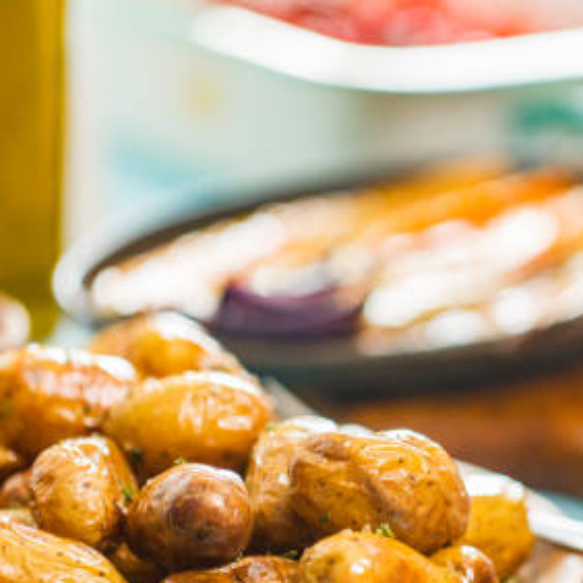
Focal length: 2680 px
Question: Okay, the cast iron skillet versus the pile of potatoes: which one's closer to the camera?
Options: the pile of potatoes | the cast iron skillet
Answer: the pile of potatoes

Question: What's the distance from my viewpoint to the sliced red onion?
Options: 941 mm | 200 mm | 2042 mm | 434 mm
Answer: 941 mm

